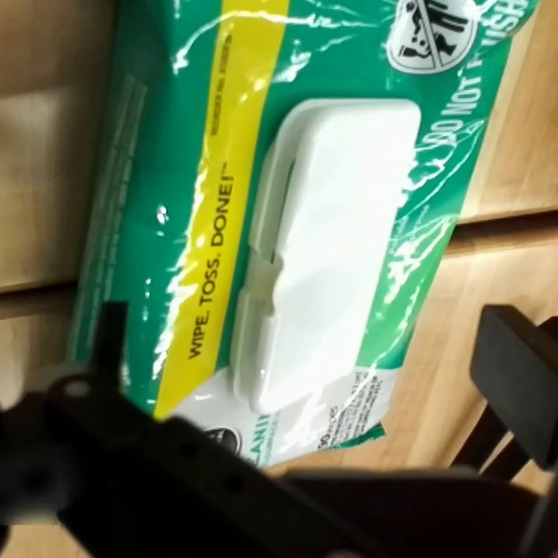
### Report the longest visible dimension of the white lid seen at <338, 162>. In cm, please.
That's around 11.0 cm.

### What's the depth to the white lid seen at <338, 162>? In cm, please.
19.5 cm, roughly.

